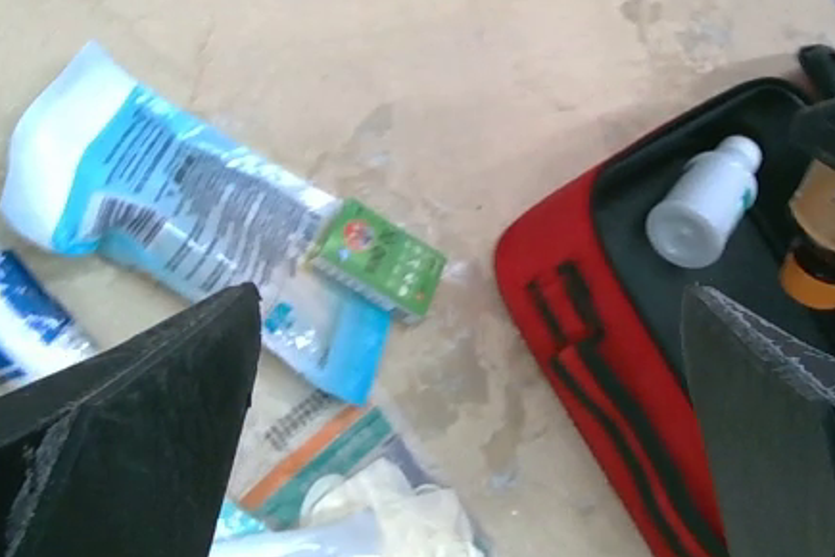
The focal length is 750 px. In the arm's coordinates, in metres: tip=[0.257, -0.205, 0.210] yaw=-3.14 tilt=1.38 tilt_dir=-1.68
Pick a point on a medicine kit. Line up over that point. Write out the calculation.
Medicine kit: at (526, 260)
Where the gripper would land: (243, 451)
Offset right in the picture ≈ 0.114 m
Offset up in the picture ≈ 0.094 m
Picture right, in the arm's axes = (cos(yaw), sin(yaw)) = (cos(-3.14), sin(-3.14)) = (-1.000, -0.002)
Picture up, in the arm's axes = (-sin(yaw), cos(yaw)) = (0.002, -1.000)
Move = offset right × picture right + offset up × picture up = 0.114 × (-1.000, -0.002) + 0.094 × (0.002, -1.000) = (-0.114, -0.094) m
Goal = tip + move = (0.257, -0.205) + (-0.114, -0.094) = (0.143, -0.299) m
Length of the move = √((-0.114)² + (-0.094)²) = 0.148 m
Lined up to begin with (within 0.02 m)? 0.148 ≥ 0.02, so no
